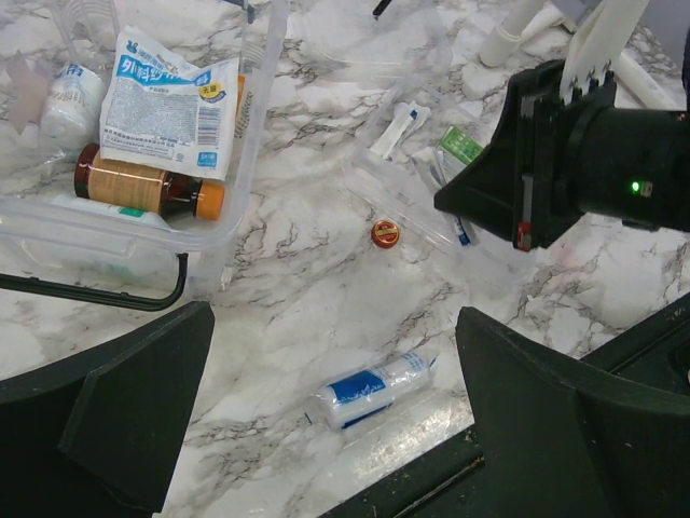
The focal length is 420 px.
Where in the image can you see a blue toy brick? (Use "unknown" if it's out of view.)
unknown
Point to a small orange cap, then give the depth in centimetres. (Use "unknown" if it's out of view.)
(384, 231), 38.6 cm
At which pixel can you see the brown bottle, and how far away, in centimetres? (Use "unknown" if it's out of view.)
(146, 186), 29.9 cm
